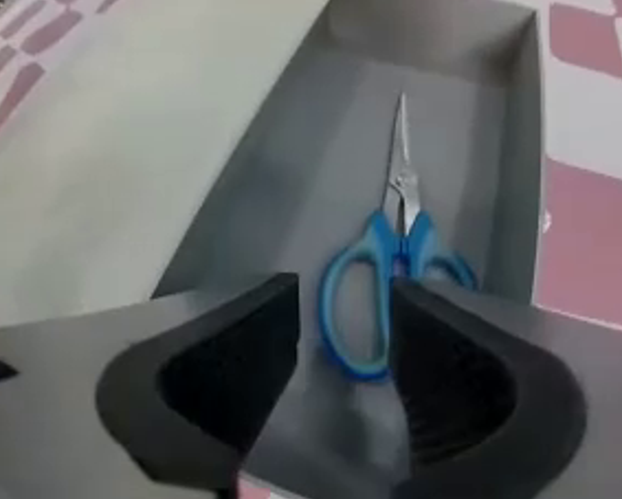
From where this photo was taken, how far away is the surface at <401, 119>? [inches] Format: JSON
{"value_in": 7.2}
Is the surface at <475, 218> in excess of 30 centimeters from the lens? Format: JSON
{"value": false}
